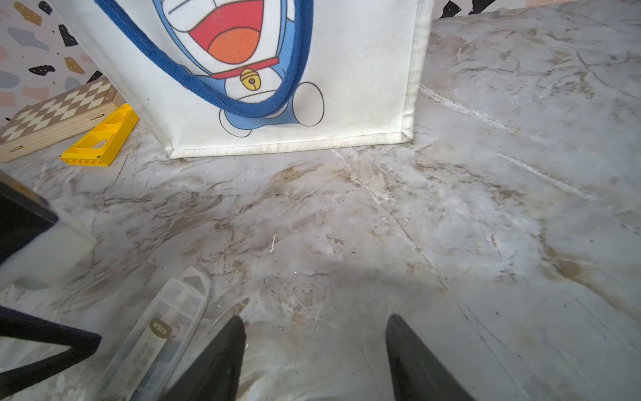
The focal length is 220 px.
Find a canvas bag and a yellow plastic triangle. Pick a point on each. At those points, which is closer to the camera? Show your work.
Canvas bag: at (364, 69), depth ≈ 19.5 cm
Yellow plastic triangle: at (103, 139), depth ≈ 37.5 cm
Depths: 19.5 < 37.5
Answer: canvas bag
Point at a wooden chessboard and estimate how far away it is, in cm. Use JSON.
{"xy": [52, 118], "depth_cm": 40.3}
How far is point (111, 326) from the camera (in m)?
0.198
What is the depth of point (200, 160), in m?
0.299
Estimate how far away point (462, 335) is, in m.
0.143
